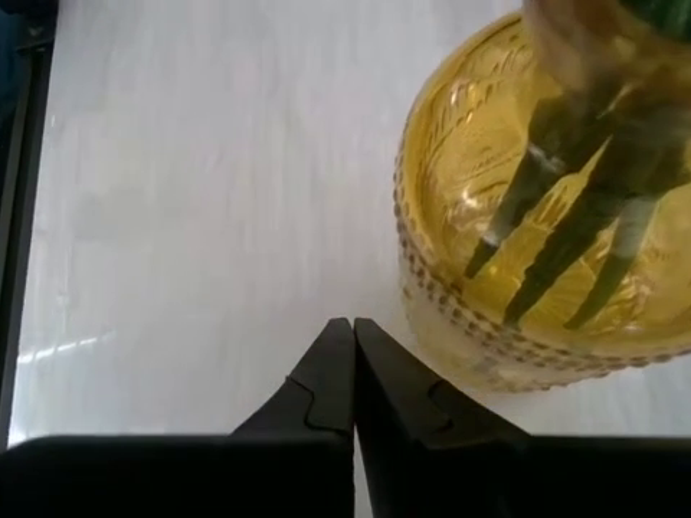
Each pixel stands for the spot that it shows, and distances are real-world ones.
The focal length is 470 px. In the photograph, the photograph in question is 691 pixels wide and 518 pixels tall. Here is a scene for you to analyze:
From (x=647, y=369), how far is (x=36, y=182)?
263mm

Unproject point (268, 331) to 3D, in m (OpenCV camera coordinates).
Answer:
(-0.030, 0.028, 0.176)

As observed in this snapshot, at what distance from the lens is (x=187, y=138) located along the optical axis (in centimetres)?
21.0

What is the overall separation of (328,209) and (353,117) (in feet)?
0.146

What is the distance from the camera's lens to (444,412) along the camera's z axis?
64mm

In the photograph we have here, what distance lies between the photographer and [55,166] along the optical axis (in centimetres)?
21.5

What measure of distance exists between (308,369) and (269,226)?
12.0 cm

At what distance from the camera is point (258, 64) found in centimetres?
21.9

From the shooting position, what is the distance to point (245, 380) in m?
0.171

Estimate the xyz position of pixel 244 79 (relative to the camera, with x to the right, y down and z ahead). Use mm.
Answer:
(-49, -85, 218)

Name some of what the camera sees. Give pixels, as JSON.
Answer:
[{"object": "yellow glass vase", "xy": [562, 216]}]

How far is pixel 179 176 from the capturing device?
20.4cm

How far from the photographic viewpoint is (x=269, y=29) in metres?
0.226

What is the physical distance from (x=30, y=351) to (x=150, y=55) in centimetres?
15.5

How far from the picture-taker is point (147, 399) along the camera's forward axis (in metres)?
0.172

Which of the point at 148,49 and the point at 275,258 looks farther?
the point at 148,49

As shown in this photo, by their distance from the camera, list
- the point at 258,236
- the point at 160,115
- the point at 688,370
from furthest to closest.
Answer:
the point at 160,115 → the point at 258,236 → the point at 688,370

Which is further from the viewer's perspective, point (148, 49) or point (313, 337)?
point (148, 49)
